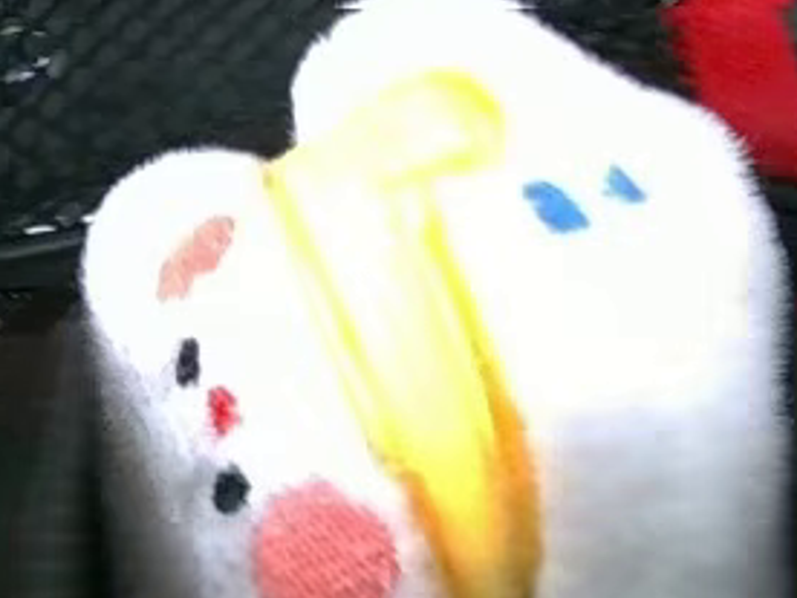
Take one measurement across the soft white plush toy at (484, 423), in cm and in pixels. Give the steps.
Actual size ≈ 4.5 cm
Opposite edges: (108, 457), (784, 397)
Size in pixels = √((784 - 108)² + (457 - 397)²) = 679 px
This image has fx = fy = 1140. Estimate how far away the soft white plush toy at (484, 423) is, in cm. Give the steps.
Distance = focal length · actual size / size in pixels = 1140 · 4.5 / 679 = 7.6 cm
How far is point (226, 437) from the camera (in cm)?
7.5
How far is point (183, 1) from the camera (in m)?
0.127
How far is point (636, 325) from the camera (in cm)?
7.1
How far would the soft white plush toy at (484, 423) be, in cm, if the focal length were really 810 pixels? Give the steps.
Distance = focal length · actual size / size in pixels = 810 · 4.5 / 679 = 5.4 cm
